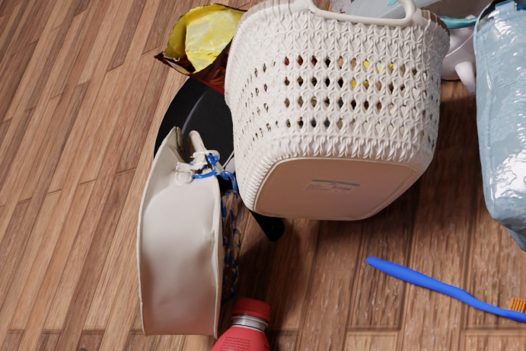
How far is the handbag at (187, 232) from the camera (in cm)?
71.9
